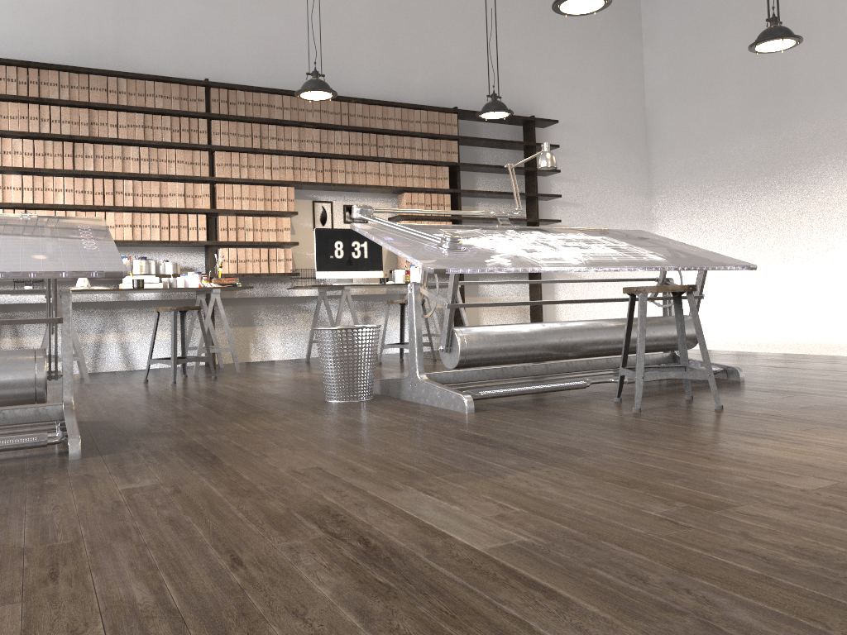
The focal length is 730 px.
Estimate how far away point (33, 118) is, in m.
5.65
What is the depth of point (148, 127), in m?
6.04
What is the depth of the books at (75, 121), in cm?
582.1
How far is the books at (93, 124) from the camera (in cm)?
588.7
